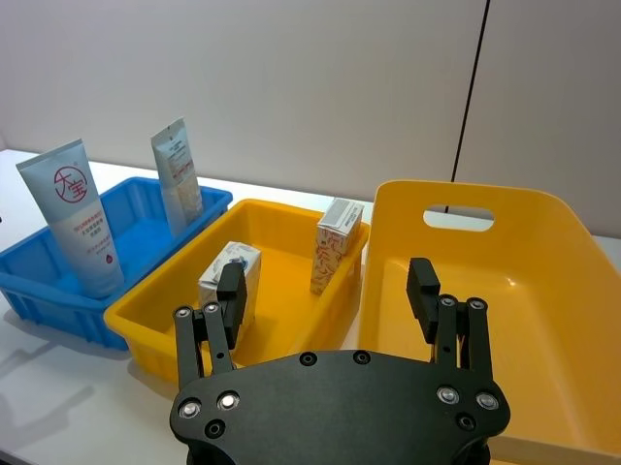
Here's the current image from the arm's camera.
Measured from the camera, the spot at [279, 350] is 37.5 cm away.
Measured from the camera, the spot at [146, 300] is 35.9 cm away.
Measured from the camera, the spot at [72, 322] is 38.4 cm away.
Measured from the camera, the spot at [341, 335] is 38.6 cm away.
